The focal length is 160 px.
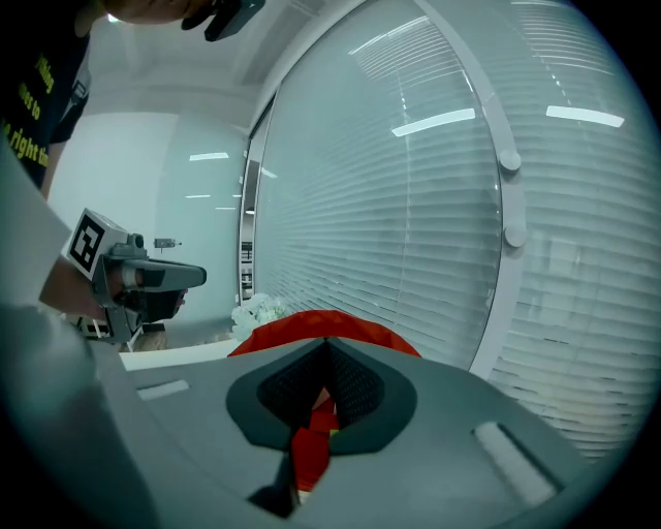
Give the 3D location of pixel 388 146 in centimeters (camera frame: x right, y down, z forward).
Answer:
(12.1, -23.8, 26.5)

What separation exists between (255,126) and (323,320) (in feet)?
6.692

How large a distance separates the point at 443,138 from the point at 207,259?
2007 mm

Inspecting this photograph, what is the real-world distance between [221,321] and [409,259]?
2.136 meters

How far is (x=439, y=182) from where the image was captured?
8.03 inches

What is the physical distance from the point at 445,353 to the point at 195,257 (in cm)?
202.1

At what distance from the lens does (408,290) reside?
255mm

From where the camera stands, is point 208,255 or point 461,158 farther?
point 208,255

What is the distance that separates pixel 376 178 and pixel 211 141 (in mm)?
2059

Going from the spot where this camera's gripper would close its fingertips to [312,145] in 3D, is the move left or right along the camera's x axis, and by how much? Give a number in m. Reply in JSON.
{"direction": "left", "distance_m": 0.054}

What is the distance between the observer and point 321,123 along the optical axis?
0.425m

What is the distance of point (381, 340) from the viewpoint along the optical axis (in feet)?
0.574

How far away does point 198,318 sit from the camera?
4.692ft

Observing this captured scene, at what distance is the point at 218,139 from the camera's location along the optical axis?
1.255 metres

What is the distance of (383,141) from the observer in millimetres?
272

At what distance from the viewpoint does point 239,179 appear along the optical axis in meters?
1.510

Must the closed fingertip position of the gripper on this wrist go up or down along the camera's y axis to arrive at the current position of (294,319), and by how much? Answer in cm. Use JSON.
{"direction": "down", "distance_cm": 2.3}

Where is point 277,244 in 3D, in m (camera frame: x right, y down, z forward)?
(-0.236, -0.080, 0.675)

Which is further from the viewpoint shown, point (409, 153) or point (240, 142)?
point (240, 142)

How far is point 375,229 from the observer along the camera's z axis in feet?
0.996

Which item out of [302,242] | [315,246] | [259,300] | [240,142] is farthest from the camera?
[240,142]

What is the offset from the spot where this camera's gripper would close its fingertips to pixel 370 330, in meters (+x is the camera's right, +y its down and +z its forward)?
(0.059, 0.035, 0.082)

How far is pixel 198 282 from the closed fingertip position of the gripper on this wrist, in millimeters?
174

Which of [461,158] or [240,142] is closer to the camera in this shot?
[461,158]

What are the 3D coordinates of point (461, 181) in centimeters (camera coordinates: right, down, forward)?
(19.9, -12.2, 17.8)

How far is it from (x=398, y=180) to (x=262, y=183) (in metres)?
0.855

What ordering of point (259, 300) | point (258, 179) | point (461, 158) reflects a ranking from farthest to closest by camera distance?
point (258, 179) → point (259, 300) → point (461, 158)
